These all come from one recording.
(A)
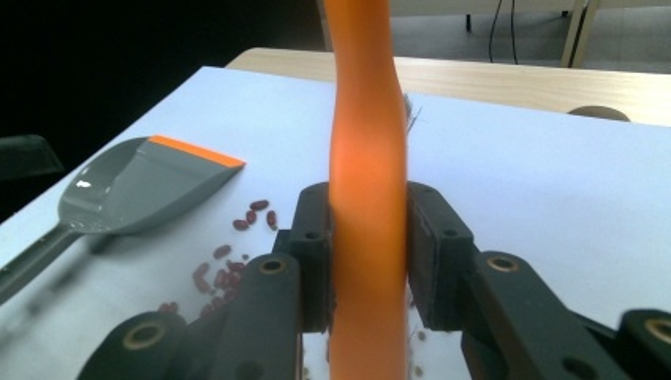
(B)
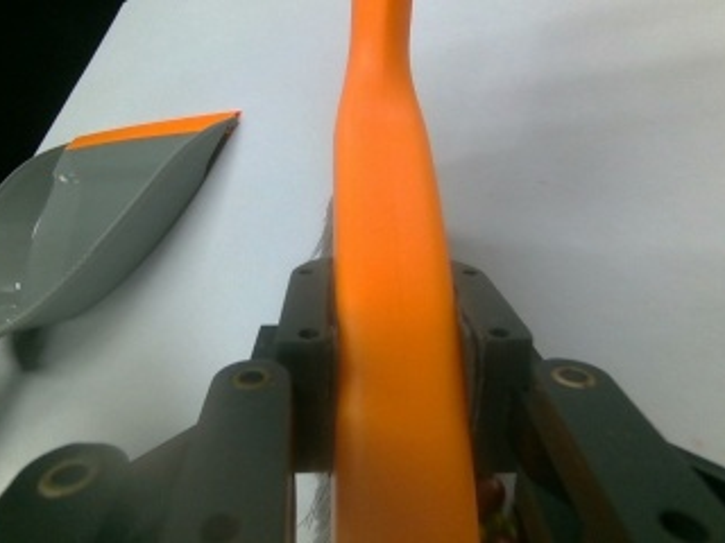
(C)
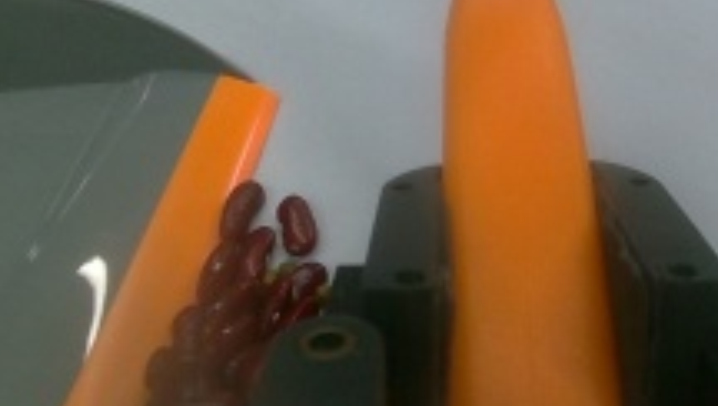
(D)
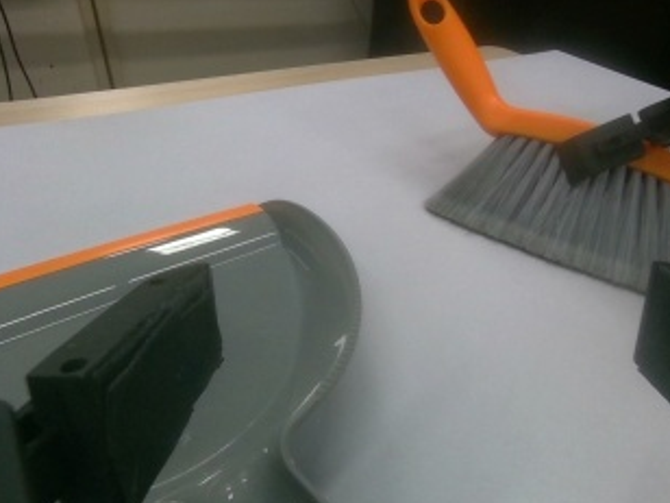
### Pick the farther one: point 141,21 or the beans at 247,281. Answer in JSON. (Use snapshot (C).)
{"value": "point 141,21"}

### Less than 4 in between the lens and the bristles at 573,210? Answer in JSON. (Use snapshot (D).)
{"value": false}

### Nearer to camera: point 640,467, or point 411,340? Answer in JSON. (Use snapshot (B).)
{"value": "point 640,467"}

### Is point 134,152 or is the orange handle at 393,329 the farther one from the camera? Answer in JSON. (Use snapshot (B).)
{"value": "point 134,152"}

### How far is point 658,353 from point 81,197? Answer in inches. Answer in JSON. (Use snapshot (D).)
{"value_in": 10.8}

